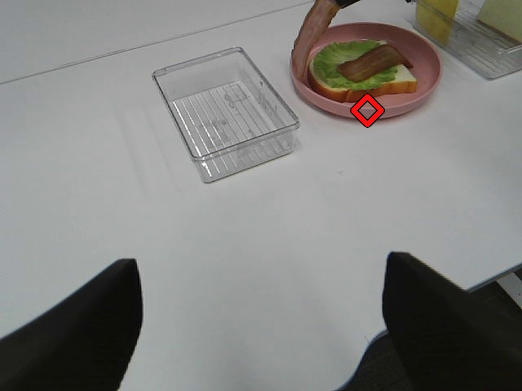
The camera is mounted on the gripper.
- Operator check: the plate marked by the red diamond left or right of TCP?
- Right
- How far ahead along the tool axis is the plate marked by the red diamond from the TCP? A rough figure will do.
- Roughly 0.41 m
